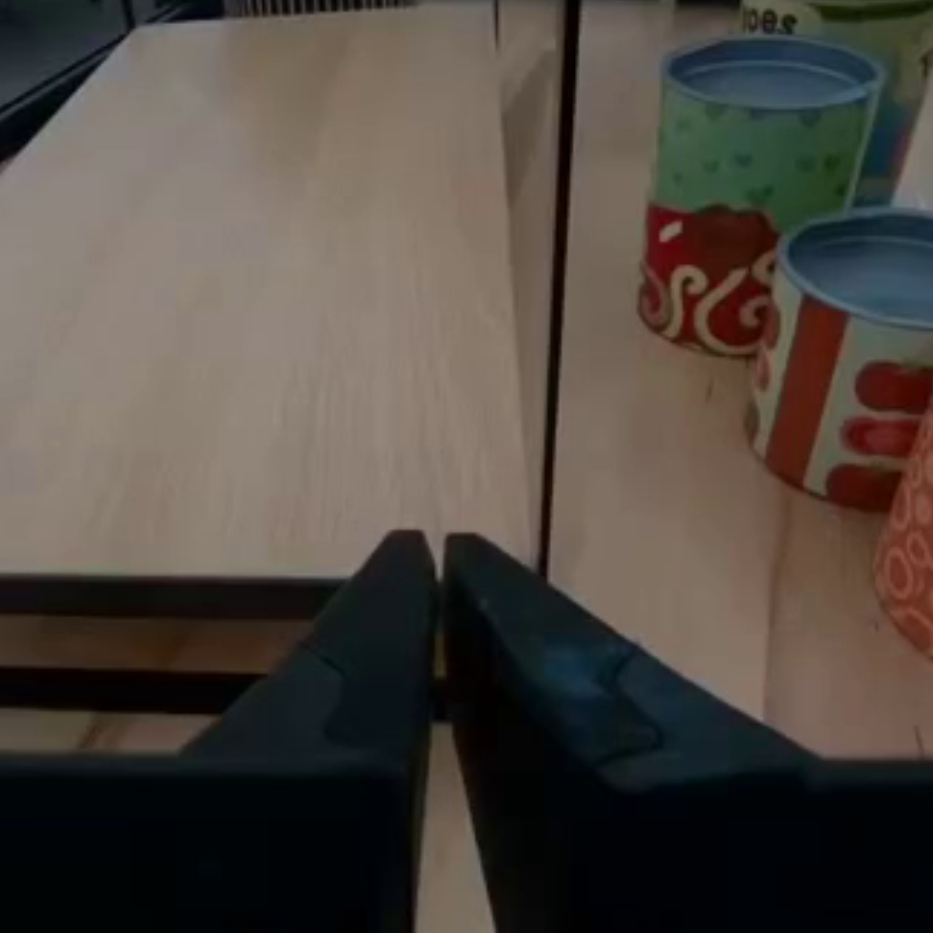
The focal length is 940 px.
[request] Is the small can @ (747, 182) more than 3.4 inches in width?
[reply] no
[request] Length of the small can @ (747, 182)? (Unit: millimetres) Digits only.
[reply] 100
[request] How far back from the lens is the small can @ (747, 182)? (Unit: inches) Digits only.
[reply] 10.4
